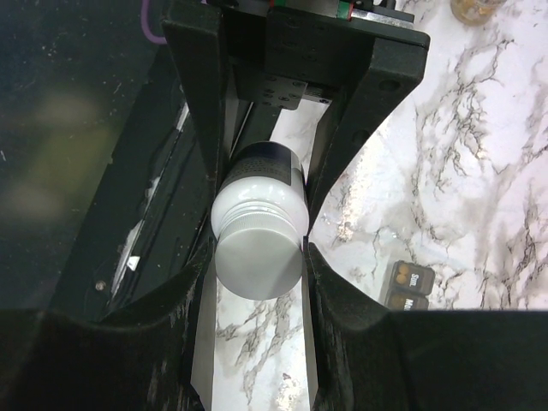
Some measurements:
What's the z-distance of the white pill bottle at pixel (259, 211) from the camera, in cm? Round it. That's 15 cm.
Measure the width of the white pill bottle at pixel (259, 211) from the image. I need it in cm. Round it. 5 cm wide.
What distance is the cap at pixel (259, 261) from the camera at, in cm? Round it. Somewhere near 14 cm.
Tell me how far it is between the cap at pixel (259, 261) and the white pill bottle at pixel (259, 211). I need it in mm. 21 mm or so.
